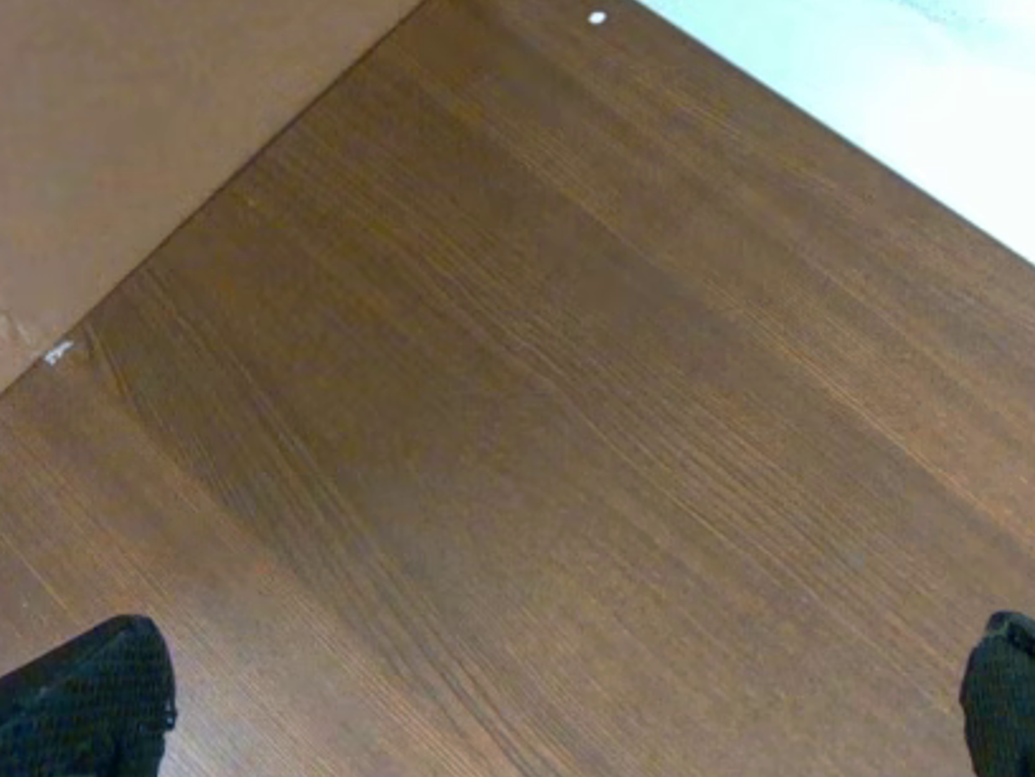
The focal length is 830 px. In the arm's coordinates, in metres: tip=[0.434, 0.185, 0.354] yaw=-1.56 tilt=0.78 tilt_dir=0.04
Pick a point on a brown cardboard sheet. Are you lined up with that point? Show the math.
Brown cardboard sheet: at (41, 59)
Going straight down, the gripper lands at: (597, 645)
Gap right in the image ≈ -0.267 m
Gap up in the image ≈ 0.263 m
Image right, in the arm's axes = (cos(yaw), sin(yaw)) = (cos(-1.56), sin(-1.56)) = (0.011, -1.000)
Image up, in the arm's axes = (-sin(yaw), cos(yaw)) = (1.000, 0.011)
Move = gap right · image right + gap up · image up = -0.267 · (0.011, -1.000) + 0.263 · (1.000, 0.011) = (0.260, 0.270) m
Target = tip + move = (0.434, 0.185) + (0.260, 0.270) = (0.694, 0.455) m
Distance to move = √(0.260² + 0.270²) = 0.375 m
Lined up (within 0.02 m)? 0.375 ≥ 0.02, so no
